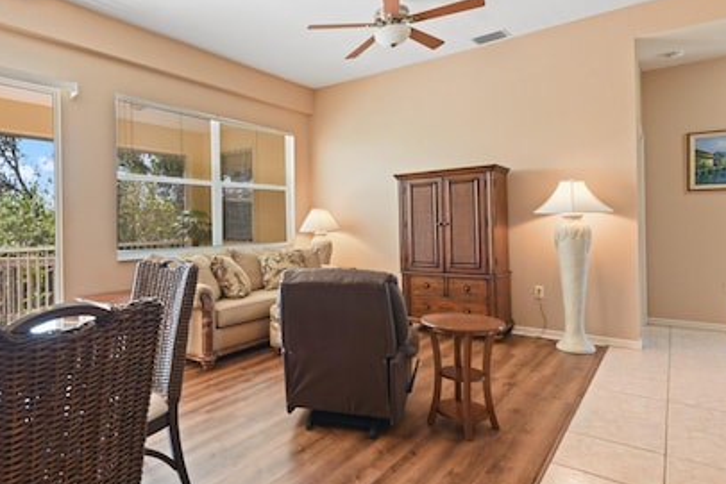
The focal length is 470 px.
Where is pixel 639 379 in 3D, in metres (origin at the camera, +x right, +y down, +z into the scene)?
(1.92, 0.97, 3.80)

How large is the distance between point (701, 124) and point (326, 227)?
3.95m

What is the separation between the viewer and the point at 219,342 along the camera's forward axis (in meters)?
3.87

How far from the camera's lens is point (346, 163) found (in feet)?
20.2

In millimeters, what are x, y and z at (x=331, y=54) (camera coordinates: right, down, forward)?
(-378, -2056, 5001)

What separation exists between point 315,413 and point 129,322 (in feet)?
6.86

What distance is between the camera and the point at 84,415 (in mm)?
940

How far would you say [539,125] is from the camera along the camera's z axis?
4.93 meters

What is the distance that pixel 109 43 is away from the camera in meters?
3.66

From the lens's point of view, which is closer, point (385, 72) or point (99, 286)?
point (99, 286)

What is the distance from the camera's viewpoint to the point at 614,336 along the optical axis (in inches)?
186

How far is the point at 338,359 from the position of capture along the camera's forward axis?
103 inches

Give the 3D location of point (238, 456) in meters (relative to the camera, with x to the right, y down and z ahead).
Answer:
(-0.66, 1.10, 2.37)

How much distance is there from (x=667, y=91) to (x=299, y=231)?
4.25 meters

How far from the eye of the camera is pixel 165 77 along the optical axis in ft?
14.2

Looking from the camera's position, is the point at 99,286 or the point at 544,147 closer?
the point at 99,286

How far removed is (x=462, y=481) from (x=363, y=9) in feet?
11.8

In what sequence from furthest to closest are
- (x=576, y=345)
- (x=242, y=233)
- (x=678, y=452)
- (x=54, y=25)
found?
(x=242, y=233) > (x=576, y=345) > (x=54, y=25) > (x=678, y=452)

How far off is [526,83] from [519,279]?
198 cm

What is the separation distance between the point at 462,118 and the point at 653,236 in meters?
2.31

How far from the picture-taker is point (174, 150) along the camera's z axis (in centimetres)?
458

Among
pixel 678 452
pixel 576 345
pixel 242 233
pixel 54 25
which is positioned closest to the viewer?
pixel 678 452

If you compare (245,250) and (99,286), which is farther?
(245,250)
